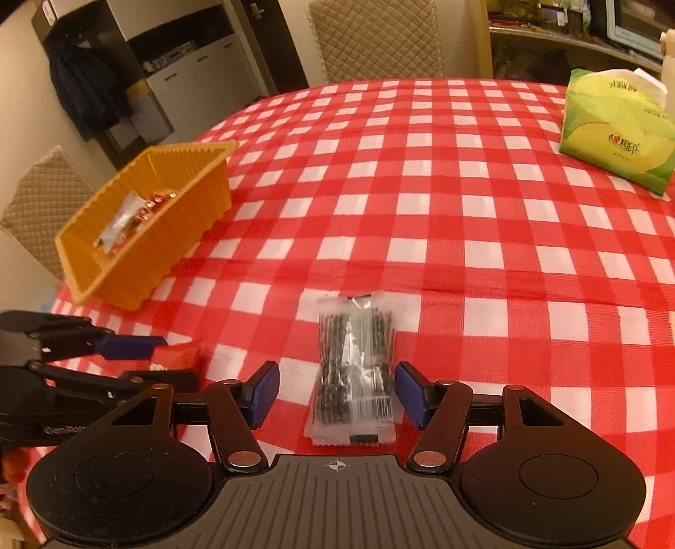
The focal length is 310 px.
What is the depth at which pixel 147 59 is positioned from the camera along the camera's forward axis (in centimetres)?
156.9

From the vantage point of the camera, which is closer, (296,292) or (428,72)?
(296,292)

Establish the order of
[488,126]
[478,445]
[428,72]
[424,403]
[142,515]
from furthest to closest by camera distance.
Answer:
[428,72] > [488,126] > [478,445] > [424,403] > [142,515]

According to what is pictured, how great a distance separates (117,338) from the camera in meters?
0.18

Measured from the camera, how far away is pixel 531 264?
18.6cm

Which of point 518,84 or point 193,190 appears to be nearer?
point 193,190

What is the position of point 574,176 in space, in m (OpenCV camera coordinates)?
(0.226, -0.110, 0.223)

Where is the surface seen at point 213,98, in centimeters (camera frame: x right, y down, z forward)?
(-103.7, -160.6, 212.0)

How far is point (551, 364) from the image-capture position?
14.6 cm

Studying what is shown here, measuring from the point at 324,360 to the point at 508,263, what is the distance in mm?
141

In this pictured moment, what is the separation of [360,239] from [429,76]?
0.96m

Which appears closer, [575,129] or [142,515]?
[142,515]

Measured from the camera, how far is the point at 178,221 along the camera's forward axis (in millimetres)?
260

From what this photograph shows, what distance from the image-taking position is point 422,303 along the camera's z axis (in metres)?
0.19

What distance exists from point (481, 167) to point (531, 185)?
0.168ft

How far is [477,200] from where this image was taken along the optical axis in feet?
0.77

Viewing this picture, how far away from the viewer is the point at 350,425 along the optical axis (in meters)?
0.12

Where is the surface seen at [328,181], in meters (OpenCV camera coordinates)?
(-0.009, -0.109, 0.300)

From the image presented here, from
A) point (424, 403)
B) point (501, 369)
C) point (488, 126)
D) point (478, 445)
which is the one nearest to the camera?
point (424, 403)

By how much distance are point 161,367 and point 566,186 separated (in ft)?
1.17

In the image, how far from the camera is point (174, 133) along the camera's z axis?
185.7 cm

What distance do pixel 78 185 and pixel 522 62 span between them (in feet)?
5.96

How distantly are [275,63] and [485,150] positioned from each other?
316.2cm
